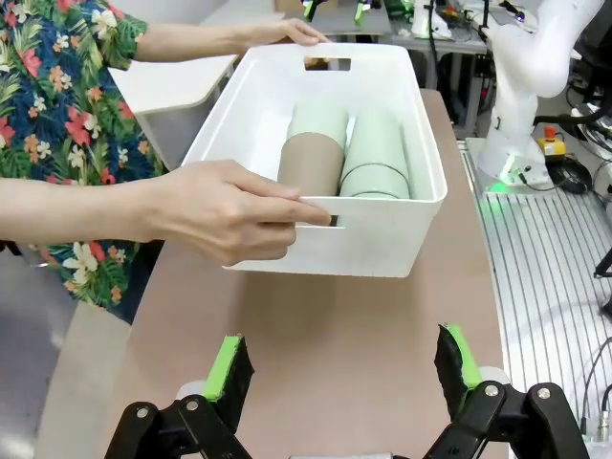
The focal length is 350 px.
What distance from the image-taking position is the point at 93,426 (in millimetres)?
1234

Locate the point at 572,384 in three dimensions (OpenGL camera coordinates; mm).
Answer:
(524, -295, -494)

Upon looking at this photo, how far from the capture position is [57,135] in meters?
0.47

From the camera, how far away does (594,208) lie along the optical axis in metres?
0.75

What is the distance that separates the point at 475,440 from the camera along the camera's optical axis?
0.07 m

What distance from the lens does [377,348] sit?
477mm

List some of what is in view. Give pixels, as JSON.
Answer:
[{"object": "basket walls", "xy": [383, 244]}]

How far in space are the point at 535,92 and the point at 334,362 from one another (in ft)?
2.27

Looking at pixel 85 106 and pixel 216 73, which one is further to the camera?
pixel 216 73

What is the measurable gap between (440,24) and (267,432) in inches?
79.32

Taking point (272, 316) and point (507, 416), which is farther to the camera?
point (272, 316)

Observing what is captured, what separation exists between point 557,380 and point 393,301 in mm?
400

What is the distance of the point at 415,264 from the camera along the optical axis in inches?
21.96

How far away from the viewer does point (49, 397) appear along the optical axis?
1326 millimetres

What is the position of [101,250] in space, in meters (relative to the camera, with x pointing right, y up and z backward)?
(-0.397, -0.029, -0.592)

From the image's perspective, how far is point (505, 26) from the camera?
646 millimetres

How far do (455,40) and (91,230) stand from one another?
6.498 feet

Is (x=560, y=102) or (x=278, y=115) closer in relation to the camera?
(x=278, y=115)
